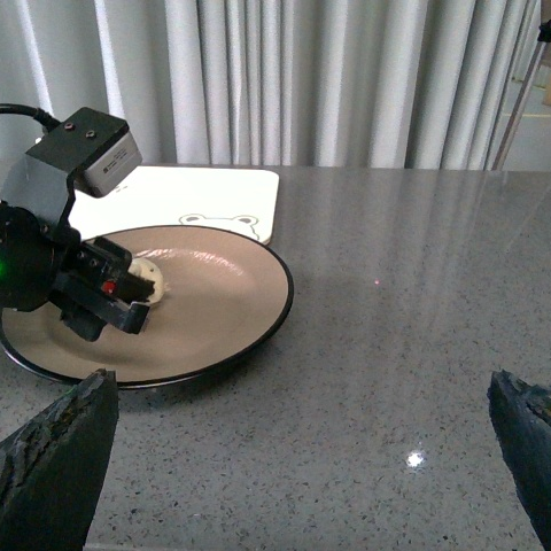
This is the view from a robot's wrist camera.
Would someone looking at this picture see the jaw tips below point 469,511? no
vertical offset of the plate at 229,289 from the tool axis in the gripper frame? 13.5 cm down
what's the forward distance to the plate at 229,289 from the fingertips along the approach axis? 26.4 cm
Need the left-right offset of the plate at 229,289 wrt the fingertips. 3.3 cm left
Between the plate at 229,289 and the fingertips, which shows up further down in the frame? the fingertips
